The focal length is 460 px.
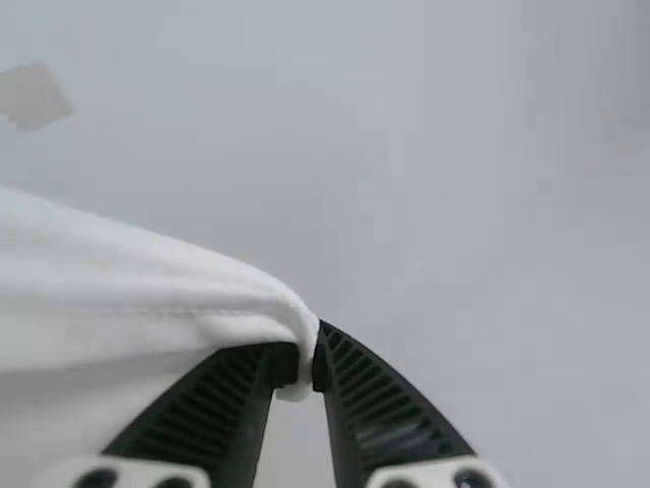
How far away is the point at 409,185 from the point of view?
1.564 feet

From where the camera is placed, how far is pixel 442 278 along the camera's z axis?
1.597 feet

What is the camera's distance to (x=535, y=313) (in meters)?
0.503

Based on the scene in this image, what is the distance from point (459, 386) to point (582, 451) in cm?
16.1

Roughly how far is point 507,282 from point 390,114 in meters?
0.219

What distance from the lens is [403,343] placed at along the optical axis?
48.3 centimetres

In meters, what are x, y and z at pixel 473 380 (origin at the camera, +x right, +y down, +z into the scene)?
(0.150, 0.147, 0.496)

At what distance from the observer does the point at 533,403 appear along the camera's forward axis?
0.504m

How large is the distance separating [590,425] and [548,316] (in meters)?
0.131

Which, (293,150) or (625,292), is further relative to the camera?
(625,292)

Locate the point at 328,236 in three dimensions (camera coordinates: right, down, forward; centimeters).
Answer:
(-0.7, -0.8, 46.4)

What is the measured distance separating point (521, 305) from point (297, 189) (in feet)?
0.898

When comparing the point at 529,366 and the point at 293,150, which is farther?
the point at 529,366

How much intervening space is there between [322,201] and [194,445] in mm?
390

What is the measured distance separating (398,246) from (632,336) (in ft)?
0.944

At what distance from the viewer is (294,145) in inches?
18.04

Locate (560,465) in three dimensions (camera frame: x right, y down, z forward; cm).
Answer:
(24.8, 24.3, 50.7)

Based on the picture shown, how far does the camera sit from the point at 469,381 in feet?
1.625

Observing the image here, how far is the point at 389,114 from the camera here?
470 mm

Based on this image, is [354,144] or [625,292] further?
[625,292]

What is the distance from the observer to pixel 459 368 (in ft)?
1.620
